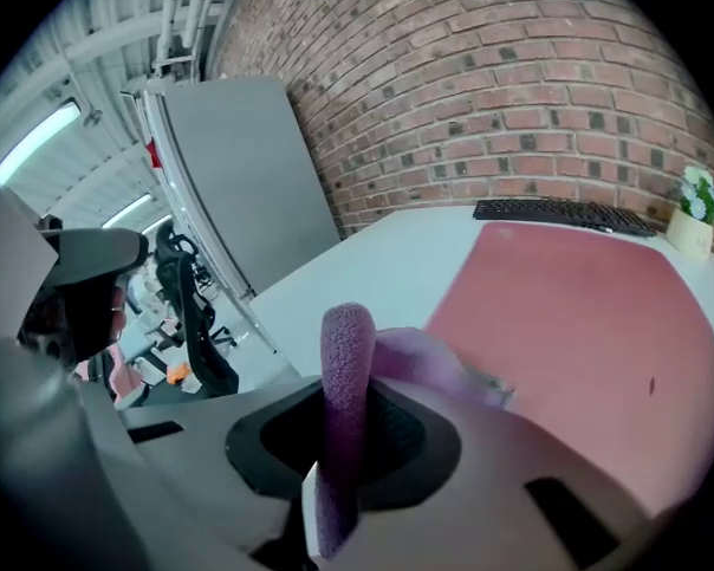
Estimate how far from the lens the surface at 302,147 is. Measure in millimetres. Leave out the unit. 638
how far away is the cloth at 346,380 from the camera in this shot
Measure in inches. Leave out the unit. 3.3
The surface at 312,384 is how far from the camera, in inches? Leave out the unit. 3.4
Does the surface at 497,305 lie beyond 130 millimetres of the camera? yes
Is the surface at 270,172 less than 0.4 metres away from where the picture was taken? no
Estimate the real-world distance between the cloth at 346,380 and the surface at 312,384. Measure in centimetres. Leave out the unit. 1.9
